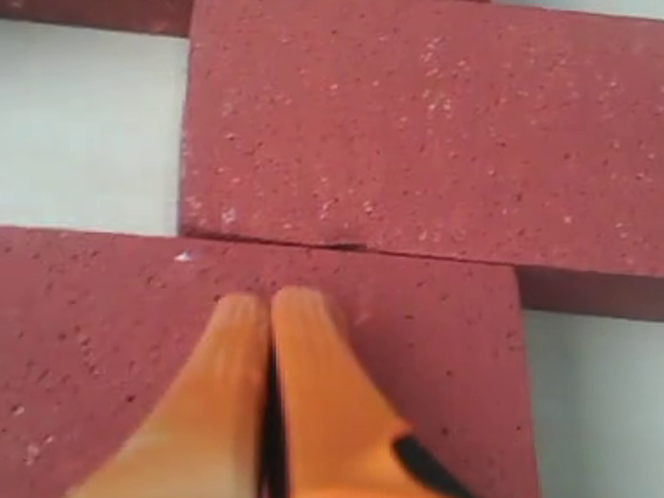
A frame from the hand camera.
1. Distance, please: fingertips to the brick at (74, 409). Use cm. Return JSON.
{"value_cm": 18}
